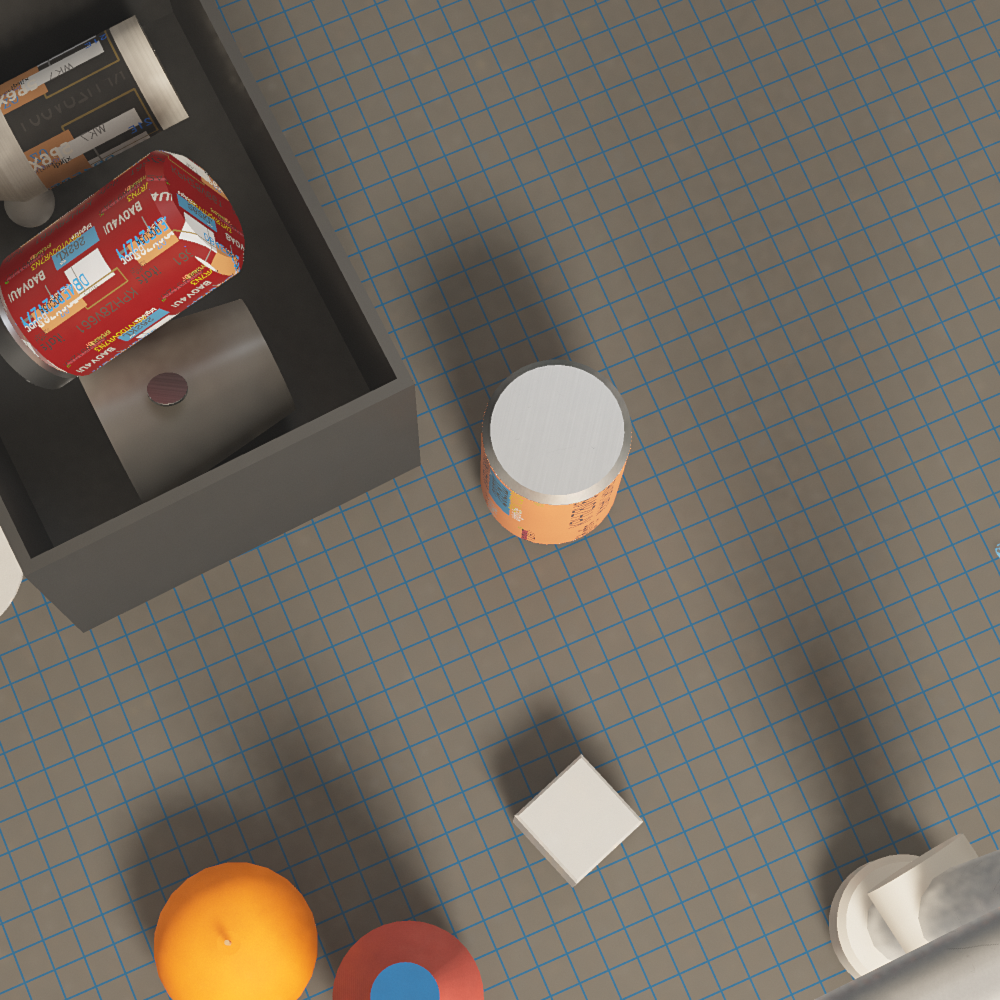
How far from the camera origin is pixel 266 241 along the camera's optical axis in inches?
50.35

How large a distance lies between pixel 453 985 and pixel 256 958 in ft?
0.425

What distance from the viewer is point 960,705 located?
1235 mm

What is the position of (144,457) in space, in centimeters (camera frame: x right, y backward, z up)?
(-17.8, -117.2, 2.1)

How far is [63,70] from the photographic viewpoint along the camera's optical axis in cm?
120.7

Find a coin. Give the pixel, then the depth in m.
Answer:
[167,389], 1.166 m

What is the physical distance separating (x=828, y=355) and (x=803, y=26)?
19.2 centimetres

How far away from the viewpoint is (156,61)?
3.949 ft

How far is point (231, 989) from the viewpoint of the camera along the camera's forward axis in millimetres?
1130

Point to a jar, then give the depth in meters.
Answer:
(116, 269), 1.100 meters

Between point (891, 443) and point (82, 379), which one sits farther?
point (891, 443)

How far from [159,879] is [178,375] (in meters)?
0.262

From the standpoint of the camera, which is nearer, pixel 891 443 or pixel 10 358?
pixel 10 358

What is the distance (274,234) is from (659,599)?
0.951ft

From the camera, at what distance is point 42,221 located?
1.264 metres

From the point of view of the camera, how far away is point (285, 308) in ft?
4.170

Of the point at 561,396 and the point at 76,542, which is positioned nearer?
the point at 76,542

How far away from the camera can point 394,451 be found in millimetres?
1198

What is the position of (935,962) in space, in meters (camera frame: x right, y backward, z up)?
(0.114, -0.613, -0.121)
